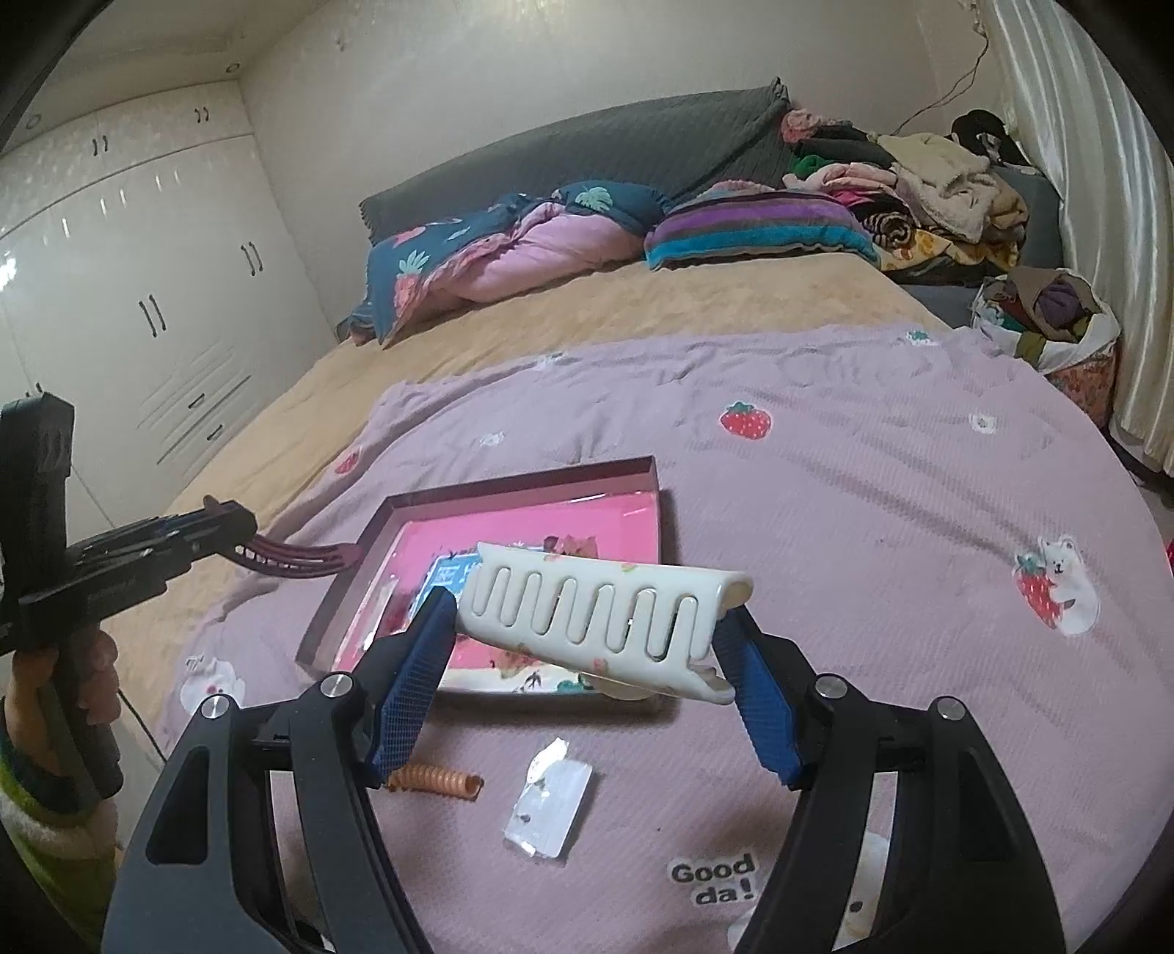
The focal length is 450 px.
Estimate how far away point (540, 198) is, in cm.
128.8
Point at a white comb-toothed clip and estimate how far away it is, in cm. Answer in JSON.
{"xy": [633, 624], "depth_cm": 9.0}
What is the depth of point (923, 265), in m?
1.063
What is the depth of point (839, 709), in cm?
6.3
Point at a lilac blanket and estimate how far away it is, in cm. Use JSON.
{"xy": [927, 518], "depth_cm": 28.6}
